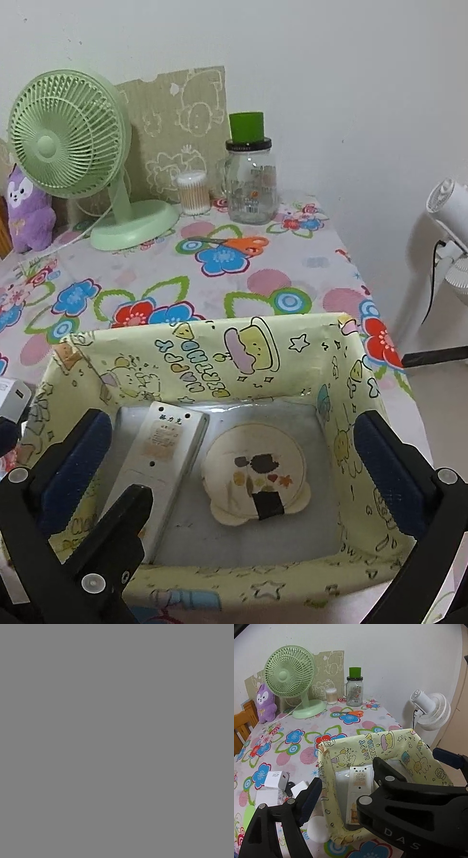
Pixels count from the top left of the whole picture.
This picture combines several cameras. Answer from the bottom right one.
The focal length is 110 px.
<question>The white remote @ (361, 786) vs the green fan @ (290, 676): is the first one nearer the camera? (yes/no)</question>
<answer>yes</answer>
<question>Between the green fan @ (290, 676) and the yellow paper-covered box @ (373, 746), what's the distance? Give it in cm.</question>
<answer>34.4 centimetres</answer>
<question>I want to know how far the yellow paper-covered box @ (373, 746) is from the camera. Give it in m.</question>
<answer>0.214 metres</answer>
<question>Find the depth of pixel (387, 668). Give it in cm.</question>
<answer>52.4 centimetres</answer>
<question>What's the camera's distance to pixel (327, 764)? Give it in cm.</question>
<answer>18.0 centimetres</answer>
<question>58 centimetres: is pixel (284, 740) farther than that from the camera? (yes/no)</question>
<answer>no</answer>
